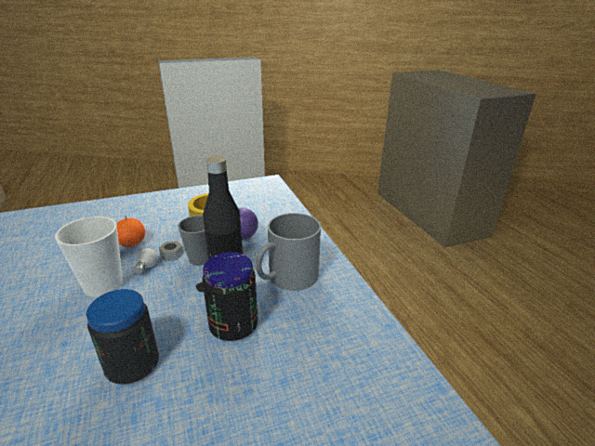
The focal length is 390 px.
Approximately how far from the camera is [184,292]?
0.674 metres

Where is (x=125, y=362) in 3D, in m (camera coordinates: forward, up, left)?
(0.489, -0.176, 0.217)

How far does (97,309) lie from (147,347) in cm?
7.9

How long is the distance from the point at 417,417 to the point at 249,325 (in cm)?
25.4

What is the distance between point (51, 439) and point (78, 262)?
0.255 meters

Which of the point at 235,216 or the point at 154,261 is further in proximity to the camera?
the point at 154,261

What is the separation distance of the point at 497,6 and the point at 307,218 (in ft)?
7.886

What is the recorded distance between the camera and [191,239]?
2.300ft

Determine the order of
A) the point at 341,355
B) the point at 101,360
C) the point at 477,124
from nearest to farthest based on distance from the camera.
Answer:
the point at 101,360 < the point at 341,355 < the point at 477,124

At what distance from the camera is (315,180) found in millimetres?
2922

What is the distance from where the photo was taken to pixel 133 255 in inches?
30.24

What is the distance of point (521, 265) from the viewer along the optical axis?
6.633 ft

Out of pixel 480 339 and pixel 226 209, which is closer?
pixel 226 209

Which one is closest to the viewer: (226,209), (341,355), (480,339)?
(341,355)

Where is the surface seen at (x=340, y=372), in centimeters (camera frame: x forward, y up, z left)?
(53.4, -20.5, -5.9)

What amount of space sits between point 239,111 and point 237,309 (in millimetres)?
1682

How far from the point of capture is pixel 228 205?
60.9 centimetres

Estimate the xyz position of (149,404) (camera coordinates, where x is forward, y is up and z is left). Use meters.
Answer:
(0.488, -0.228, 0.186)

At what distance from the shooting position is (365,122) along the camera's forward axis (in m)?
2.808

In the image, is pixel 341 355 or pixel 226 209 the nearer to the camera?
pixel 341 355

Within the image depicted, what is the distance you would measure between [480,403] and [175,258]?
3.846 feet

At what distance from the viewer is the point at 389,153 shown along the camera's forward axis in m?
2.516

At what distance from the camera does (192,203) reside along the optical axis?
2.818ft
